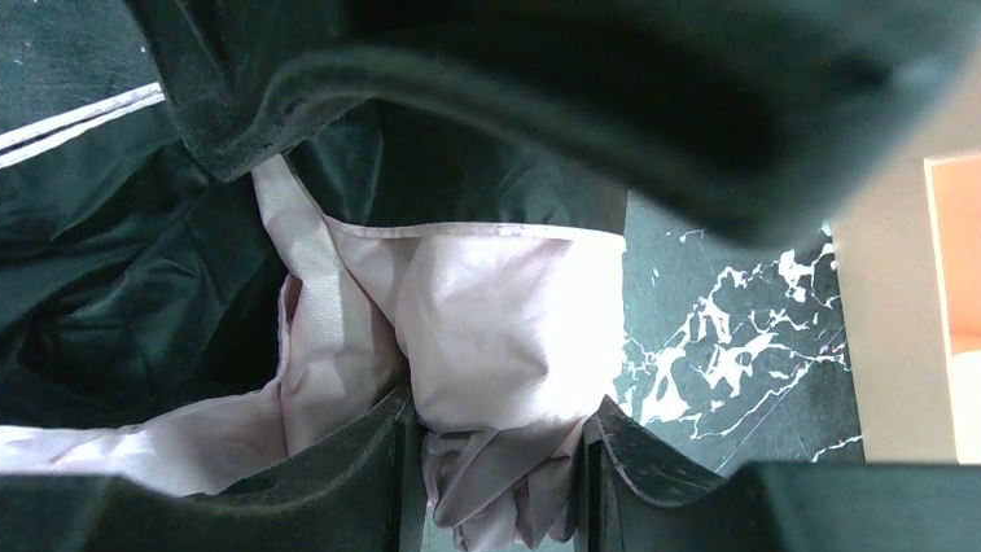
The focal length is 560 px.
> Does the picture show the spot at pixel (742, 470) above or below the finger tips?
Below.
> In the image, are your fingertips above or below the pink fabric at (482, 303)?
Below.
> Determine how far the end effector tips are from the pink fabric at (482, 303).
Approx. 5.2 cm.
